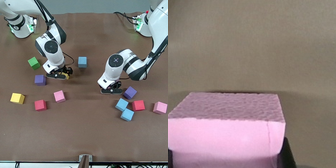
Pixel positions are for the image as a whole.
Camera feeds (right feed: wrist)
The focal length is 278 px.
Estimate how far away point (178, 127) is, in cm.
13.4
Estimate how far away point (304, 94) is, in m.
0.209
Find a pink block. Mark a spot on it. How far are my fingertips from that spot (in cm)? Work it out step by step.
Where the fingertips would meet: at (226, 160), depth ≈ 16.4 cm
Pink block: at (224, 117), depth ≈ 13.6 cm
Forward = object depth - fingertip depth = 13.6 - 16.4 = -2.8 cm
Right of the fingertips ≈ 0.1 cm
Down from the fingertips ≈ -3.2 cm
Total distance = √(forward² + right² + down²) = √((-2.8)² + 0.1² + (-3.2)²) = 4.3 cm
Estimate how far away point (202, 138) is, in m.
0.134
